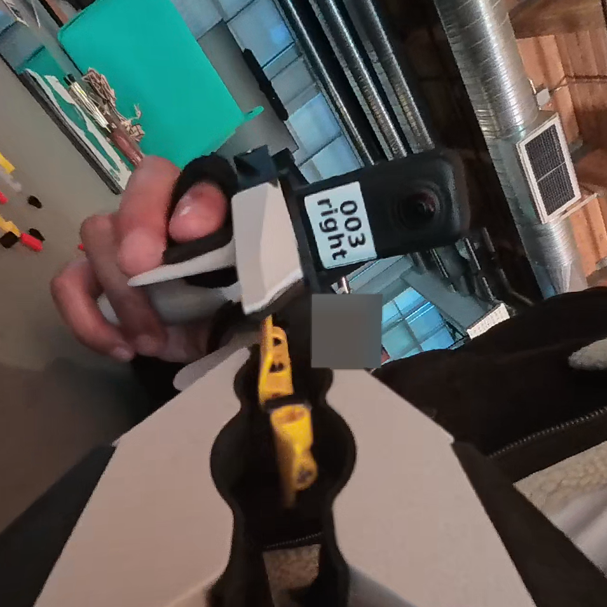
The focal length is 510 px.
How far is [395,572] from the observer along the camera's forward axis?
6.6 cm

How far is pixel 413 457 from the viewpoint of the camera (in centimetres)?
8.9

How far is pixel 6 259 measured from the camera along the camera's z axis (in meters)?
0.307

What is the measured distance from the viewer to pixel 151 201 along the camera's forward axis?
196 millimetres

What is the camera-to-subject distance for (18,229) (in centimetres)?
35.3

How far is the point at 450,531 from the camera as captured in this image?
2.87 inches

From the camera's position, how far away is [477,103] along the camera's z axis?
4.022 meters

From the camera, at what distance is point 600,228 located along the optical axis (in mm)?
4819

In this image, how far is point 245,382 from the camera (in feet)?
0.379
